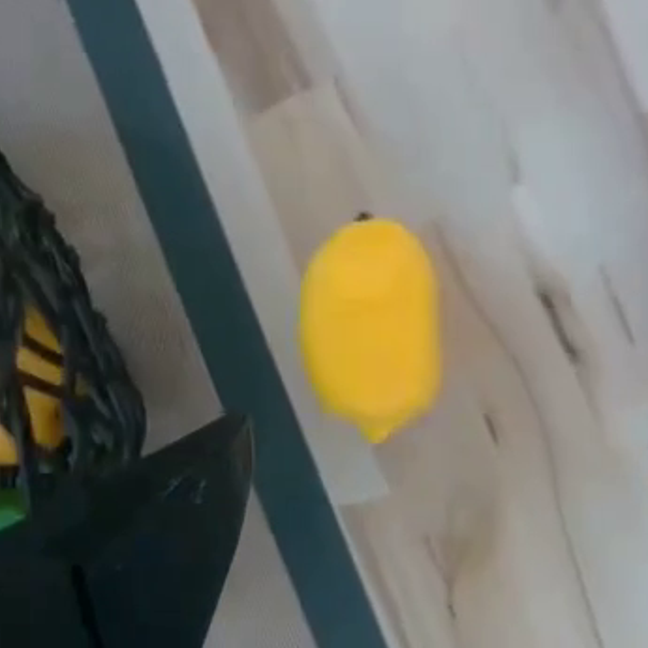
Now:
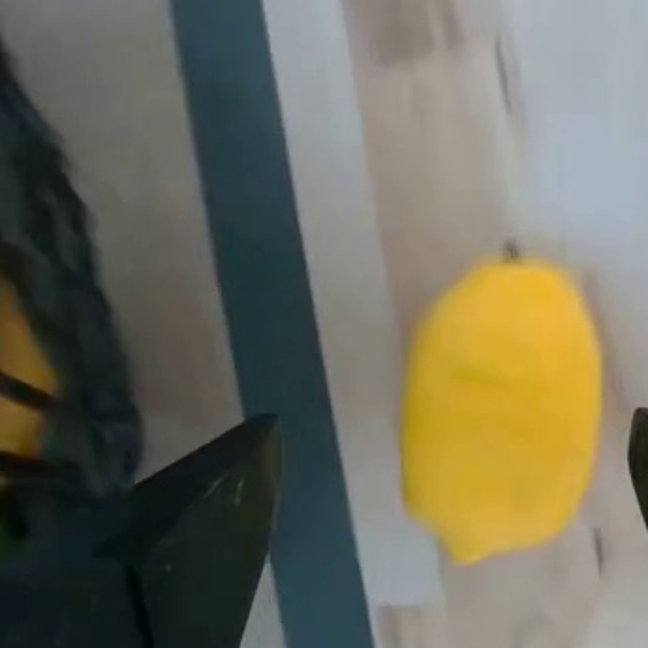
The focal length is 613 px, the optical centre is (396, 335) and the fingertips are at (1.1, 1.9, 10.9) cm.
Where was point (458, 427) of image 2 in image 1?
[341, 341]
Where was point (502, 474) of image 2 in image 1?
[374, 364]
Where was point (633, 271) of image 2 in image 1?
[465, 213]
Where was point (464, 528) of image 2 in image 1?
[365, 411]
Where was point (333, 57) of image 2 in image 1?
[225, 113]
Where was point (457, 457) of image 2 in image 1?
[342, 360]
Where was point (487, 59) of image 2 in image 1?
[331, 93]
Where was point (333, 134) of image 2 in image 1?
[235, 168]
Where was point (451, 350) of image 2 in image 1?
[325, 291]
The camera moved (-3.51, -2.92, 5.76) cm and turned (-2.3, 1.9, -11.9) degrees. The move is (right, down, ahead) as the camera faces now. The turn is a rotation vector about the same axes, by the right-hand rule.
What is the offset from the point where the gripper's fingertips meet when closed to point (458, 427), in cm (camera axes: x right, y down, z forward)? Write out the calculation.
Same point in image 1: (341, 341)
Lens distortion: small
Without the rotation = (341, 341) rotated by (2.3, -1.9, 11.9) degrees = (323, 303)
Parallax in x = 323 − 458 = -135 px
Pixels from centre = 323 − 396 = -73 px
Depth = (focal length × move right − pixels from centre × move ahead) / parallax = (613 × (-3.51) − (-73) × 5.76) / (-135) = (-2151.63 − (-420.48)) / (-135) = -1731.15 / (-135) = 12.8 cm
Right of the camera = (x − centre x) × depth / focal length = (458 − 396) × 12.8 / 613 = 1.3 cm
Down from the camera = (y − centre y) × depth / focal length = (427 − 335) × 12.8 / 613 = 1.9 cm
From the fingertips = (right, down, depth) − fingertips = (1.3, 1.9, 12.8) − (1.1, 1.9, 10.9) = (0.2, 0.0, 1.9) cm
Between the fingers? no
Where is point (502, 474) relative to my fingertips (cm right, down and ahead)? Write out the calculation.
Same point in image 1: (374, 364)
Lens distortion: small
Without the rotation = (374, 364) rotated by (2.3, -1.9, 11.9) degrees = (351, 332)
Parallax in x = 351 − 502 = -151 px
Pixels from centre = 351 − 396 = -45 px
Depth = (focal length × move right − pixels from centre × move ahead) / parallax = (613 × (-3.51) − (-45) × 5.76) / (-151) = (-2151.63 − (-259.2)) / (-151) = -1892.43 / (-151) = 12.5 cm
Right of the camera = (x − centre x) × depth / focal length = (502 − 396) × 12.5 / 613 = 2.2 cm
Down from the camera = (y − centre y) × depth / focal length = (474 − 335) × 12.5 / 613 = 2.8 cm
From the fingertips = (right, down, depth) − fingertips = (2.2, 2.8, 12.5) − (1.1, 1.9, 10.9) = (1.1, 0.9, 1.6) cm
Between the fingers? maybe
